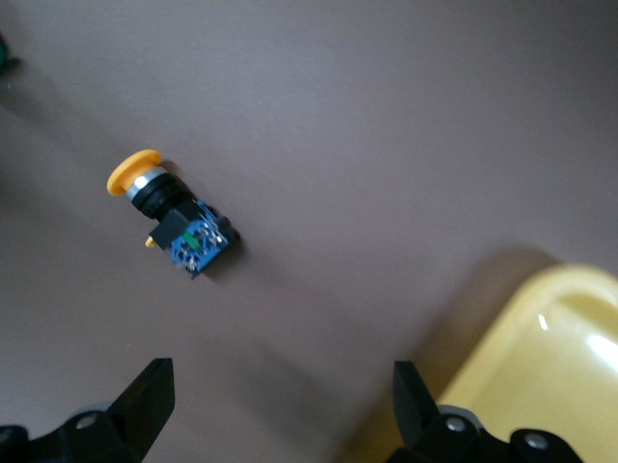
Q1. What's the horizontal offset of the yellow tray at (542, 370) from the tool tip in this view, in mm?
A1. Roughly 163 millimetres to the right for the yellow tray at (542, 370).

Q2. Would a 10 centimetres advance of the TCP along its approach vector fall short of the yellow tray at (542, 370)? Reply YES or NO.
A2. NO

